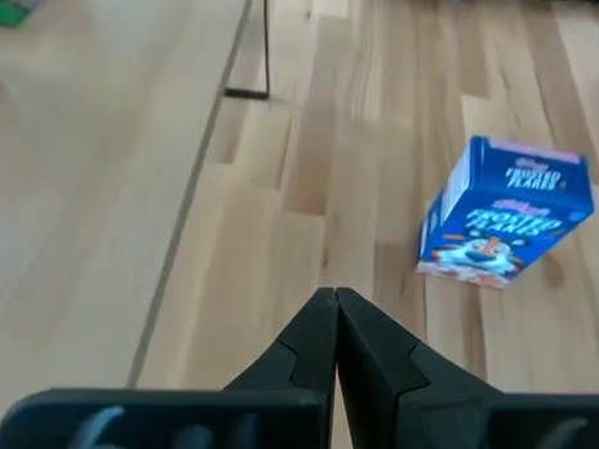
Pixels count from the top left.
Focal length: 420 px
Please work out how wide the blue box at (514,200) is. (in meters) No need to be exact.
0.09 m
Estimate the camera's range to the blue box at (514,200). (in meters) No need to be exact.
0.25 m
